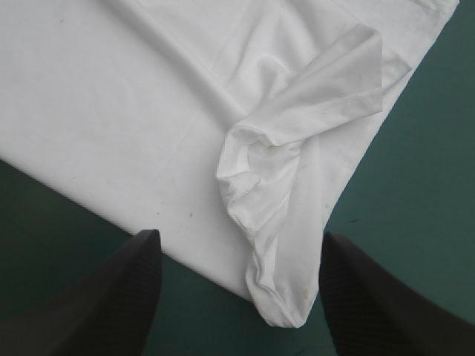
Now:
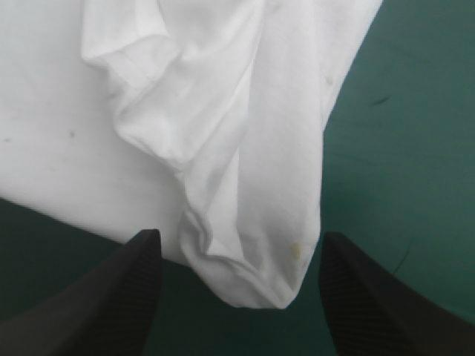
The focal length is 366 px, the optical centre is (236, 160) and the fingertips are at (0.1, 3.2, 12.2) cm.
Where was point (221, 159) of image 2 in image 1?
[272, 232]
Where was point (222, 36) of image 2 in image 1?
[277, 176]
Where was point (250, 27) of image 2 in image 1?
[291, 173]
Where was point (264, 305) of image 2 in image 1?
[286, 324]
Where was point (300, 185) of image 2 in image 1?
[310, 255]
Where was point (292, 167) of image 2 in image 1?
[306, 245]
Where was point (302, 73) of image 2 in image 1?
[313, 199]
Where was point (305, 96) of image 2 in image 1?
[314, 210]
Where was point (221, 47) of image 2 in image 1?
[276, 180]
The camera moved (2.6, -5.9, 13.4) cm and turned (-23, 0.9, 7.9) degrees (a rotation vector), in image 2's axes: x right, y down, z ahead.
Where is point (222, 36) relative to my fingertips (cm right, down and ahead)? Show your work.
In image 1: (277, 176)
Lens distortion: small
Corrected for the turn = (277, 176) rotated by (23, -0.9, -7.9) degrees = (265, 18)
Shift in x = 265 − 222 = 43 px
Pixels from centre = 265 − 236 = 29 px
Depth = (focal length × move right − pixels from centre × move ahead) ÷ shift = (366 × 2.6 − 29 × 13.4) ÷ 43 = (951.6 − 388.6) ÷ 43 = 563 ÷ 43 = 13.1 cm
Right of the camera = (x − centre x) × depth ÷ focal length = (222 − 236) × 13.1 ÷ 366 = -0.5 cm
Down from the camera = (y − centre y) × depth ÷ focal length = (36 − 160) × 13.1 ÷ 366 = -4.4 cm
From the fingertips = (right, down, depth) − fingertips = (-0.5, -4.4, 13.1) − (0.1, 3.2, 12.2) = (-0.6, -7.6, 0.9) cm
Between the fingers? no
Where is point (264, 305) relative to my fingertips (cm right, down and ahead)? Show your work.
In image 1: (286, 324)
Lens distortion: small
Corrected for the turn = (286, 324) rotated by (23, -0.9, -7.9) degrees = (287, 160)
Shift in y = 160 − 305 = -145 px
Pixels from centre = 160 − 160 = 0 px
Depth = (focal length × move down − pixels from centre × move ahead) ÷ shift = (366 × (-5.9) − 0 × 13.4) ÷ (-145) = (-2159.4 − 0) ÷ (-145) = -2159.4 ÷ (-145) = 14.9 cm
Right of the camera = (x − centre x) × depth ÷ focal length = (264 − 236) × 14.9 ÷ 366 = 1.1 cm
Down from the camera = (y − centre y) × depth ÷ focal length = (305 − 160) × 14.9 ÷ 366 = 5.9 cm
From the fingertips = (right, down, depth) − fingertips = (1.1, 5.9, 14.9) − (0.1, 3.2, 12.2) = (1.0, 2.7, 2.7) cm
Between the fingers? no
